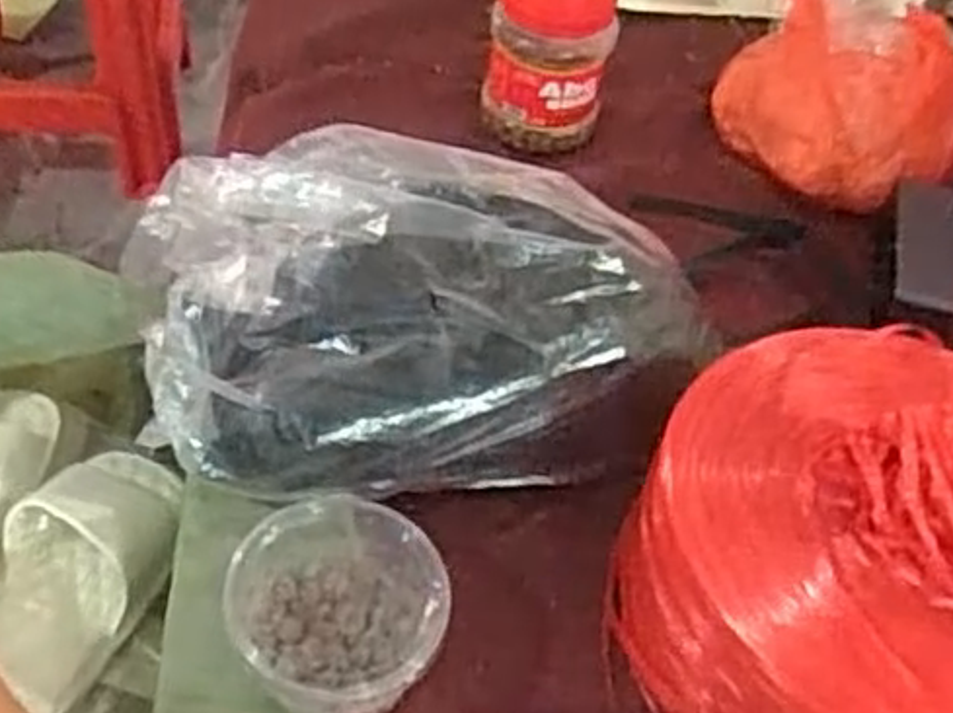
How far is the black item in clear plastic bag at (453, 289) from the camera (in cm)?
80.7
